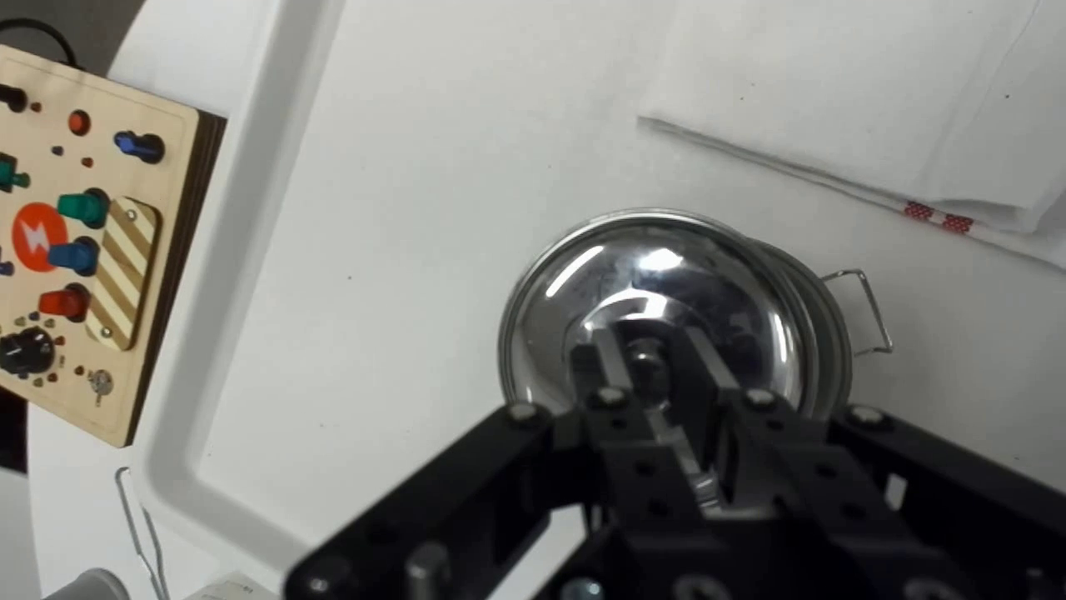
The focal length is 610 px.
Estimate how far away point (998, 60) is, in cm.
22.2
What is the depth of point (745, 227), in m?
0.265
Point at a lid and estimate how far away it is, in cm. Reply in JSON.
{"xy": [653, 269], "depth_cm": 18.1}
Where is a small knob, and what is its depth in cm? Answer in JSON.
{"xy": [142, 147], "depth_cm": 31.4}
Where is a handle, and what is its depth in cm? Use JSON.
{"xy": [886, 347], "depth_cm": 25.2}
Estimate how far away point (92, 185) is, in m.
0.341
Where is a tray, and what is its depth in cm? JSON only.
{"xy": [438, 136], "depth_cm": 30.4}
